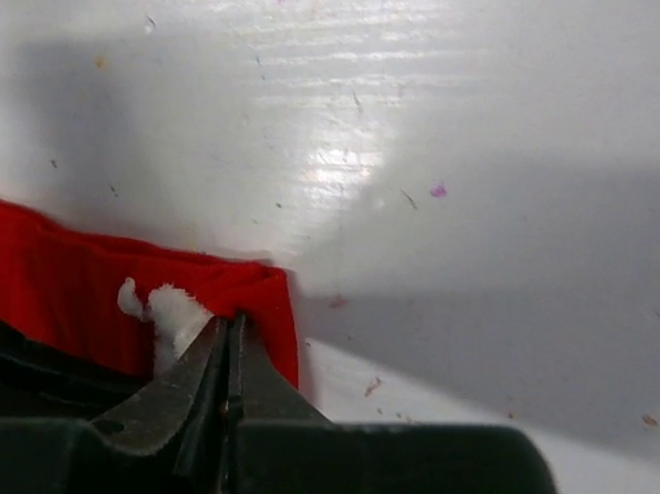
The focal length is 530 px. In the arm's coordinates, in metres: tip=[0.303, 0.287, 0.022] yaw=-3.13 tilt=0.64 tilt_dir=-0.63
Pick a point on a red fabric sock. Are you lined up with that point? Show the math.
Red fabric sock: at (46, 277)
Spot straight below the gripper: (254, 309)
Offset right in the image ≈ -0.086 m
Offset up in the image ≈ -0.010 m, ignoring height (the point only appears above the landing spot because of the viewpoint)
Image right, in the arm's axes = (cos(yaw), sin(yaw)) = (cos(-3.13), sin(-3.13)) = (-1.000, -0.012)
Image up, in the arm's axes = (-sin(yaw), cos(yaw)) = (0.012, -1.000)
Move = offset right * image right + offset up * image up = -0.086 * (-1.000, -0.012) + (-0.010) * (0.012, -1.000) = (0.086, 0.011) m
Goal = tip + move = (0.303, 0.287) + (0.086, 0.011) = (0.389, 0.298) m
Distance to move = sqrt(0.086^2 + 0.011^2) = 0.087 m
Lined up (within 0.02 m)? 0.087 >= 0.02, so no
